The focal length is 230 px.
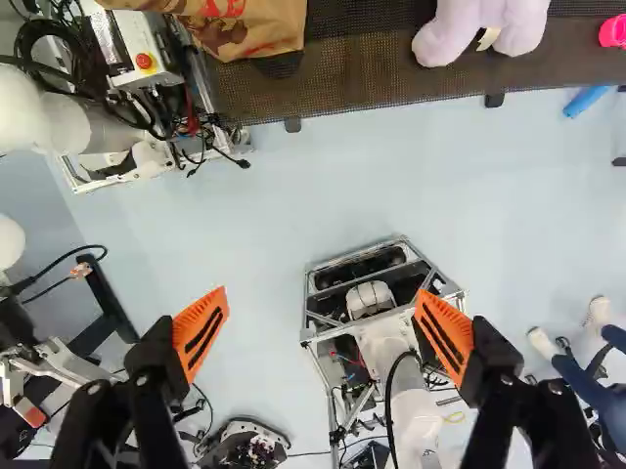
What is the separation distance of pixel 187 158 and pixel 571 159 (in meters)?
1.69

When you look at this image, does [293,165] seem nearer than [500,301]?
Yes

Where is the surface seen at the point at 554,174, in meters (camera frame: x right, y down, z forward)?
(1.154, -0.348, 1.148)

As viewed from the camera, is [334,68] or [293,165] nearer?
[334,68]

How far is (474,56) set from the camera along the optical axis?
16.36 inches

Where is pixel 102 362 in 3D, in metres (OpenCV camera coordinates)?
(-1.411, 0.756, 1.456)

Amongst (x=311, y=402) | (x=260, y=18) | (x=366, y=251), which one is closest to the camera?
(x=260, y=18)

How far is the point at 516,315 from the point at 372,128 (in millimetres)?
1479

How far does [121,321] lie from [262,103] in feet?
5.04

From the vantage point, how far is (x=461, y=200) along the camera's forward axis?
1.17 meters

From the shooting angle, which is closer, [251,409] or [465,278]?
[465,278]

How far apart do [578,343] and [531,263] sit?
0.90 metres

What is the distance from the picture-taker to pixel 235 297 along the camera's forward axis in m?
1.32

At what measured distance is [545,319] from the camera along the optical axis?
1.51m

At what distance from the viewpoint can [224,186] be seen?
3.553ft

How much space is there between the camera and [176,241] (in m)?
1.18

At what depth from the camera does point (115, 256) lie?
1192 millimetres

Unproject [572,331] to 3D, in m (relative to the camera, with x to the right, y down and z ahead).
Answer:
(1.719, 0.606, 1.568)

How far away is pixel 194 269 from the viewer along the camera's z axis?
1.24 meters

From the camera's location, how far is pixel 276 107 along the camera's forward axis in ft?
1.43

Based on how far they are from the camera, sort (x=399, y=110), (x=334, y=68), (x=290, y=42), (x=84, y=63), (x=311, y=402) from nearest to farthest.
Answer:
(x=290, y=42) < (x=334, y=68) < (x=84, y=63) < (x=399, y=110) < (x=311, y=402)

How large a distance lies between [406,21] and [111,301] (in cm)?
171.6

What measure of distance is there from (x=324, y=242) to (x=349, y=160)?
0.42 m
